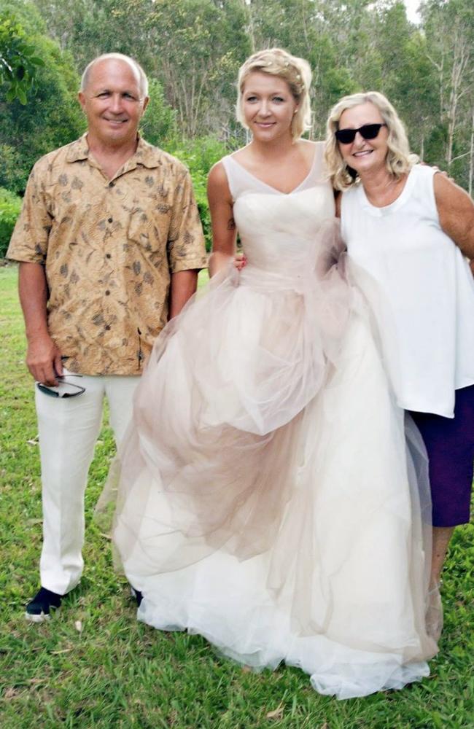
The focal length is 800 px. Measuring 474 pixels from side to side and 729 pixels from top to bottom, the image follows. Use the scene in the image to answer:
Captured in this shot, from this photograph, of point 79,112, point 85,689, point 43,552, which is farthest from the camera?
point 79,112

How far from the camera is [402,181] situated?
319 cm

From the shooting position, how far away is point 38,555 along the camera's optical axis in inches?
170

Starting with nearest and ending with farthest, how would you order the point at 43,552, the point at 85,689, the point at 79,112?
the point at 85,689 → the point at 43,552 → the point at 79,112

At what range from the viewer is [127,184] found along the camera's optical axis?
3334 millimetres

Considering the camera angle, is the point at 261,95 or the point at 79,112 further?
the point at 79,112

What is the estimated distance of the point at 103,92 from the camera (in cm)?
326

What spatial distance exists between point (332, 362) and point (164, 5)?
44173 millimetres

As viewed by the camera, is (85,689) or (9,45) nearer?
(85,689)

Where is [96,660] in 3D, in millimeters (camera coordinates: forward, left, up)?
(3352, 590, -1243)

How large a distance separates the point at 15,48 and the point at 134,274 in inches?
68.9

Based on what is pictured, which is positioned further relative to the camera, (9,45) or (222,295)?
(9,45)

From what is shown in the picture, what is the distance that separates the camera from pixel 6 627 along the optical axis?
3.61m

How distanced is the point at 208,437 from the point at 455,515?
1084 millimetres

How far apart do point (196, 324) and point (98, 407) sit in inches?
23.6

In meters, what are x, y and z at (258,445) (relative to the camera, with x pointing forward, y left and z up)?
(3.20, -0.09, -0.33)

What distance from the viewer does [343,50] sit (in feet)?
149

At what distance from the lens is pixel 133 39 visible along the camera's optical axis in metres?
44.2

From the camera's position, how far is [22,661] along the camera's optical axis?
3348 millimetres

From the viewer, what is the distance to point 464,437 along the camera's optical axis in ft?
10.8

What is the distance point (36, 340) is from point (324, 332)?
123 centimetres

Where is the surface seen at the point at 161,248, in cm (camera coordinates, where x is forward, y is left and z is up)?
(342, 32, 50)

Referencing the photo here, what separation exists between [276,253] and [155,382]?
0.81 m
